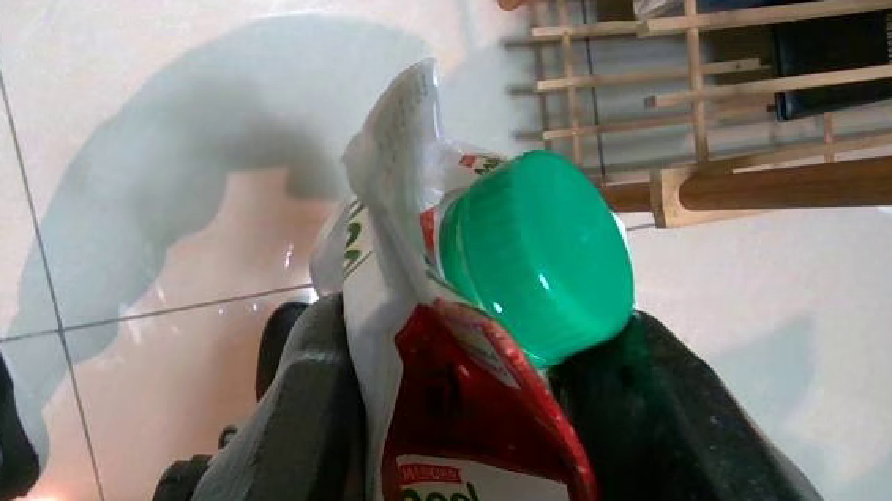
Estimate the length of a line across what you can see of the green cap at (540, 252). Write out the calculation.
Actual size ≈ 2.4 cm
Edge pixels: (473, 185), (618, 330)
Size in pixels = sqrt((618 - 473)^2 + (330 - 185)^2) = 205 px
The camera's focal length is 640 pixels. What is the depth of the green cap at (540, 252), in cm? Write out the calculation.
Depth = focal length * actual size / size in pixels = 640 * 2.4 / 205 = 7.5 cm
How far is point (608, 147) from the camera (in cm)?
66.5
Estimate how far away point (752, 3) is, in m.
0.509
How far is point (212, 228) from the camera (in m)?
0.624
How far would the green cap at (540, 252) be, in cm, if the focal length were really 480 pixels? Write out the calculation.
Depth = focal length * actual size / size in pixels = 480 * 2.4 / 205 = 5.6 cm
